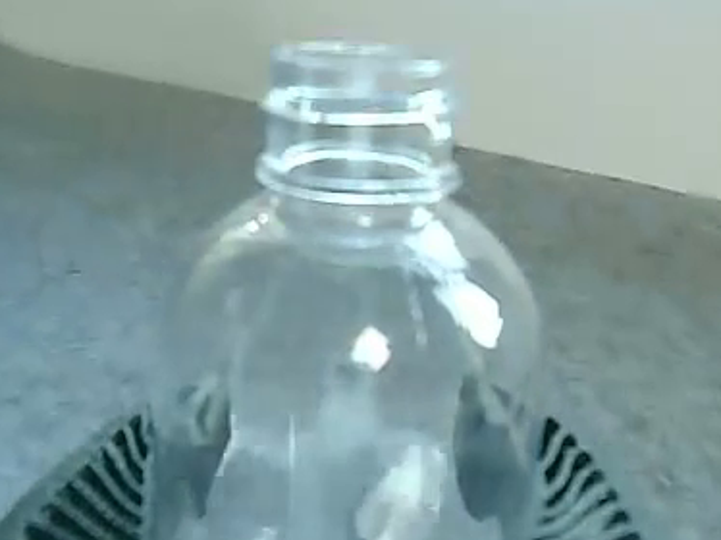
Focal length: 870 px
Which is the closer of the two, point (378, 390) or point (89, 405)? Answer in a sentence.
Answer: Of point (378, 390) and point (89, 405), nearest the camera position is point (378, 390).
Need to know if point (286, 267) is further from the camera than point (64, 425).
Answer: No
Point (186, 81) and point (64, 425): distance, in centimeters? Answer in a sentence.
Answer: Going straight from point (186, 81) to point (64, 425) covers 33.6 centimetres.
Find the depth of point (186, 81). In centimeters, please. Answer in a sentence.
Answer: Along the camera's viewing axis, point (186, 81) is 59.4 centimetres out.
